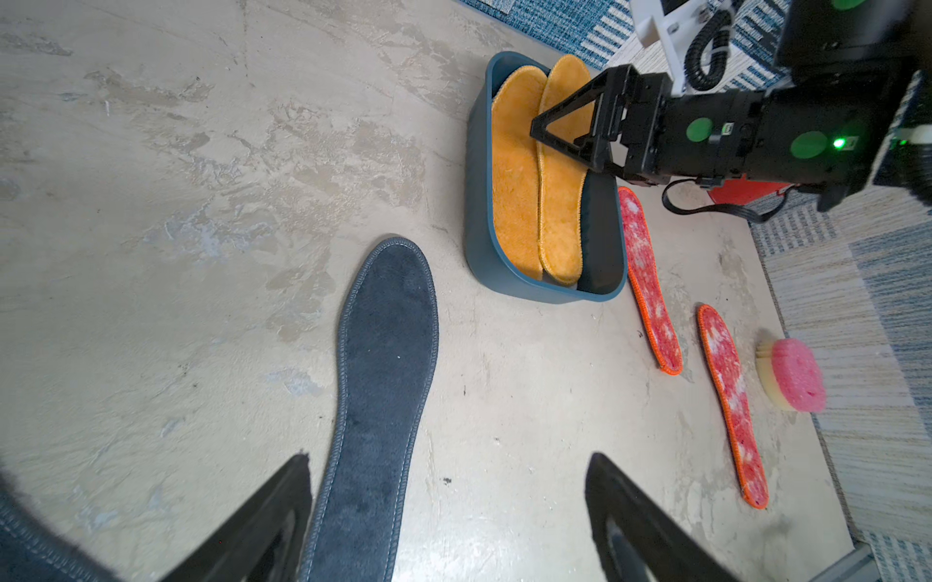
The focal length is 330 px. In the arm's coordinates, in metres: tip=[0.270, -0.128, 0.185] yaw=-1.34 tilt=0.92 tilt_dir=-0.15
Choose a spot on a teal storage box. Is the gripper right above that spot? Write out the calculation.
Teal storage box: pixel (478, 242)
Where the gripper would land: (352, 435)
Error right in the image ≈ 0.088 m
Error up in the image ≈ 0.147 m
Image right, in the arm's axes = (cos(yaw), sin(yaw)) = (cos(-1.34), sin(-1.34)) = (0.229, -0.973)
Image up, in the arm's axes = (-sin(yaw), cos(yaw)) = (0.973, 0.229)
Move = error right · image right + error up · image up = 0.088 · (0.229, -0.973) + 0.147 · (0.973, 0.229) = (0.163, -0.052) m
Goal = tip + move = (0.270, -0.128) + (0.163, -0.052) = (0.433, -0.180) m
Length of the move = √(0.163² + (-0.052)²) = 0.171 m
Lined up (within 0.02 m)? 0.171 ≥ 0.02, so no
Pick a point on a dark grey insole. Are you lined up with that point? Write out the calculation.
Dark grey insole: pixel (383, 353)
Where the gripper would land: (352, 435)
Error right in the image ≈ 0.017 m
Error up in the image ≈ 0.056 m
Image right, in the arm's axes = (cos(yaw), sin(yaw)) = (cos(-1.34), sin(-1.34)) = (0.229, -0.973)
Image up, in the arm's axes = (-sin(yaw), cos(yaw)) = (0.973, 0.229)
Move = error right · image right + error up · image up = 0.017 · (0.229, -0.973) + 0.056 · (0.973, 0.229) = (0.058, -0.004) m
Goal = tip + move = (0.270, -0.128) + (0.058, -0.004) = (0.328, -0.132) m
Length of the move = √(0.058² + (-0.004)²) = 0.058 m
Lined up (within 0.02 m)? 0.058 ≥ 0.02, so no
